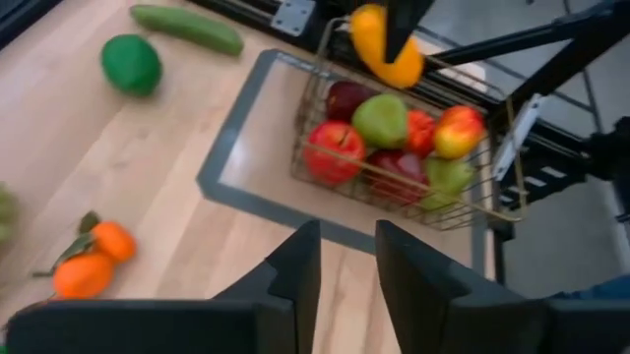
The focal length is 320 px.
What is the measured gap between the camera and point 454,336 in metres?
0.06

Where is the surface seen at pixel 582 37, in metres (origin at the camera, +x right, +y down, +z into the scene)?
(0.365, -0.196, 0.435)

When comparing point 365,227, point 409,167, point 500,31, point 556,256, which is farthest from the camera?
point 500,31

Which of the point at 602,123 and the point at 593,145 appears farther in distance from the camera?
the point at 602,123

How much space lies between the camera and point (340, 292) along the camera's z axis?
0.38 m

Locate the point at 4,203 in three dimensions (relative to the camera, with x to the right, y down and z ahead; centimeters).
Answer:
(-29.9, 2.2, 30.1)

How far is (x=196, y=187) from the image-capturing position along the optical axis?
0.39 metres

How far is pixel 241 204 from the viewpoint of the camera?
396 mm

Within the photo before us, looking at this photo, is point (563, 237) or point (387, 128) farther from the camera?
point (563, 237)

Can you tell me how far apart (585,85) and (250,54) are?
3.17m

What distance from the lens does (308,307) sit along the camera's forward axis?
0.252 feet

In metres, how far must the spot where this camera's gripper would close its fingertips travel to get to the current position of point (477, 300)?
0.06

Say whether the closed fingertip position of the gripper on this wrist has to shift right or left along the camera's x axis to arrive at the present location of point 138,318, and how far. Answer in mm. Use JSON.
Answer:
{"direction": "left", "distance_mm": 30}

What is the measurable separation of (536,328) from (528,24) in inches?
138.95

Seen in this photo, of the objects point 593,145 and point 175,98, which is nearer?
point 175,98

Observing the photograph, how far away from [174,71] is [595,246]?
7.255 feet

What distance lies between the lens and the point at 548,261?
1.58 metres

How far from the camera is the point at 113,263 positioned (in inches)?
11.94

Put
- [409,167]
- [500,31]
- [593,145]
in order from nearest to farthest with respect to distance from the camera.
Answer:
[409,167]
[593,145]
[500,31]

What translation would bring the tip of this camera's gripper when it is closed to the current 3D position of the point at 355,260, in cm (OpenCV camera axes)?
(3.9, 8.3, 29.7)

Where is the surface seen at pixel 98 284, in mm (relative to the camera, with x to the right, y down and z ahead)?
(-198, 95, 286)

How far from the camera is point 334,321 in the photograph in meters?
0.36

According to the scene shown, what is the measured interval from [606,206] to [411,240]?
2523 millimetres

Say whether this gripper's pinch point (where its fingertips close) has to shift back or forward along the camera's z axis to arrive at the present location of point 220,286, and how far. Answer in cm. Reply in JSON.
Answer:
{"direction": "forward", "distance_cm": 23.8}

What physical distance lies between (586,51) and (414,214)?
1.091 feet

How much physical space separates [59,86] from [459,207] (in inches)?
22.46

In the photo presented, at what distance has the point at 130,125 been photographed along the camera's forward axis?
40.0 cm
